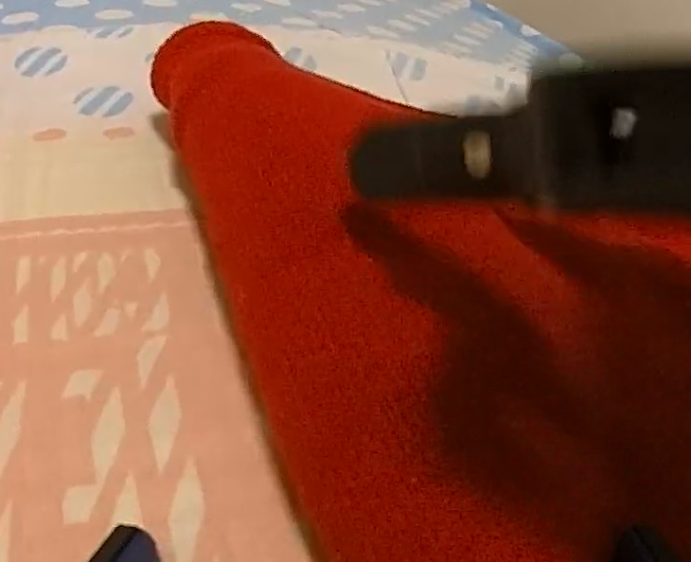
Prompt: What distance separates the surface at (392, 319) from the camera, in cm?
Response: 12.1 cm

Prompt: Need the closer of the surface at (508, 36) and the surface at (310, 345) to the camera.
Response: The surface at (310, 345)

Prompt: The red knitted garment seen at (445, 435) vs the surface at (210, 127), which is nearer the lens?
Response: The red knitted garment seen at (445, 435)

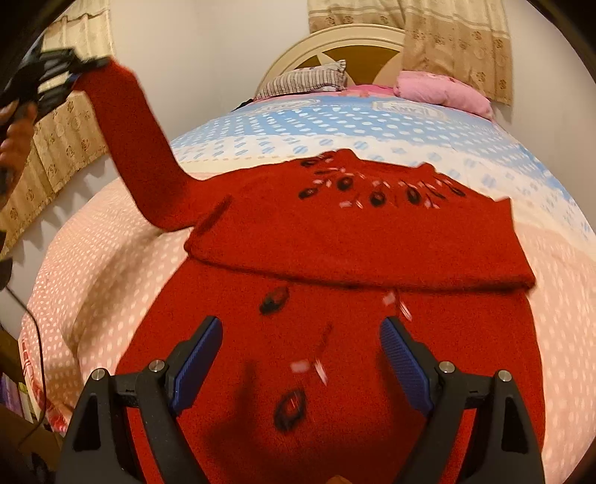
Prompt: What distance separates the surface at (319, 86) from the camera, in cm?
Response: 119.5 cm

Prompt: Need the closer of the red sweater seen at (335, 335) and the surface at (363, 237) to the camera.
Response: The red sweater seen at (335, 335)

Prompt: The surface at (275, 184) vs the surface at (296, 220), which is nearer the lens?
Response: The surface at (296, 220)

